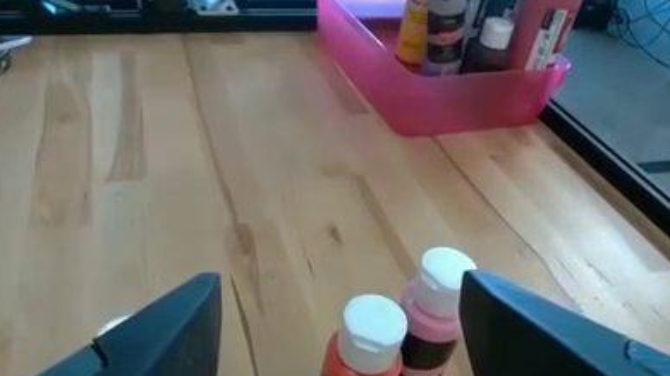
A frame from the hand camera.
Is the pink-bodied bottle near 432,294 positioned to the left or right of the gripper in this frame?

right

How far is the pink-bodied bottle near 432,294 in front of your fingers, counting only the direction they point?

130 mm

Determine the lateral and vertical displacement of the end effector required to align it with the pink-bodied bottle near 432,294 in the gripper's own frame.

right 49 mm, down 73 mm

